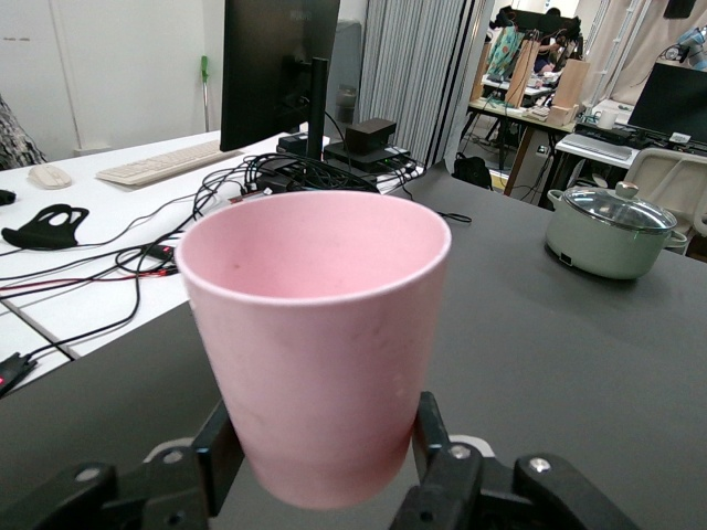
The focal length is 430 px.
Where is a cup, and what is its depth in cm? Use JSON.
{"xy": [315, 286], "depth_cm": 14.9}
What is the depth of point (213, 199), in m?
1.024
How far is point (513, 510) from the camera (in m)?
0.102
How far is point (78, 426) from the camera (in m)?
0.483
